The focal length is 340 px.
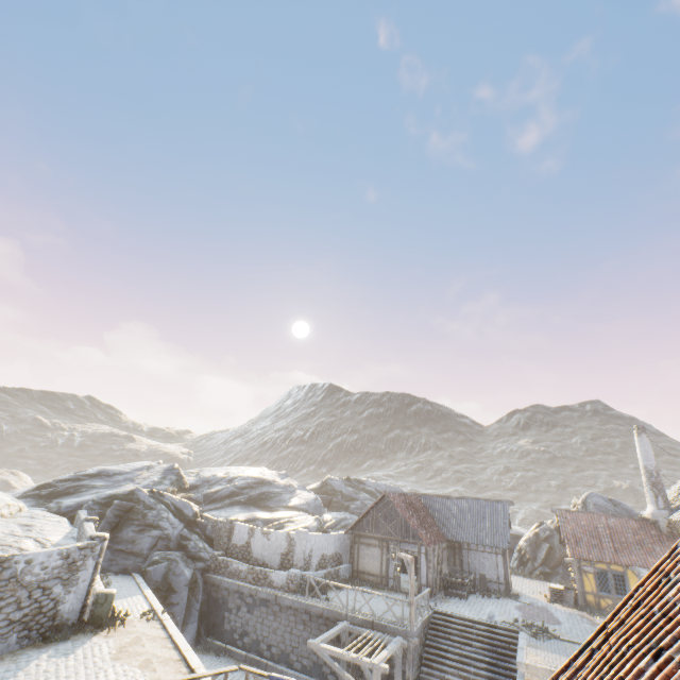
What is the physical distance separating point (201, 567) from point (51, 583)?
37.7 feet

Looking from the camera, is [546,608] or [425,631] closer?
[425,631]

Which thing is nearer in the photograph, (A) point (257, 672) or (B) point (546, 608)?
(A) point (257, 672)

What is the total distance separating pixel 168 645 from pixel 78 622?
3970 mm

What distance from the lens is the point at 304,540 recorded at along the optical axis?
21.6m

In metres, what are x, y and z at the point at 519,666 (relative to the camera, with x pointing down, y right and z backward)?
(13.47, 7.38, -14.02)

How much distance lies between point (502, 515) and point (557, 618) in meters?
7.01

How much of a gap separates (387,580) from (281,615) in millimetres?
7427

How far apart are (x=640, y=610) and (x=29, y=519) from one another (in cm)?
2871

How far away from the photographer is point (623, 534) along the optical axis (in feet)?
76.7

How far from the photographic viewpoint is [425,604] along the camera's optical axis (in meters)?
18.2

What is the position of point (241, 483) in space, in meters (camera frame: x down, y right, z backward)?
(15.06, -10.28, -35.56)

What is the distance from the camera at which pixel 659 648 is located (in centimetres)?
460

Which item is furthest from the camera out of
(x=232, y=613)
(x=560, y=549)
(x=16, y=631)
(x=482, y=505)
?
(x=560, y=549)

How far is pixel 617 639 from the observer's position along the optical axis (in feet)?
17.6

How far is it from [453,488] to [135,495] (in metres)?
71.8

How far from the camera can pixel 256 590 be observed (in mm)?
20344

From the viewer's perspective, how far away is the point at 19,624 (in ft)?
38.3

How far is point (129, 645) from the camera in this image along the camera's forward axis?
1250 cm

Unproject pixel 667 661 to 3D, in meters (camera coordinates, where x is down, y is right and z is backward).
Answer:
(4.16, 4.24, -4.40)

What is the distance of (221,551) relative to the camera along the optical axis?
23375mm

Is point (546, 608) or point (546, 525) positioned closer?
point (546, 608)

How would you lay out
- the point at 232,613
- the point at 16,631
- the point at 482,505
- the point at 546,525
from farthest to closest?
the point at 546,525 > the point at 482,505 > the point at 232,613 > the point at 16,631
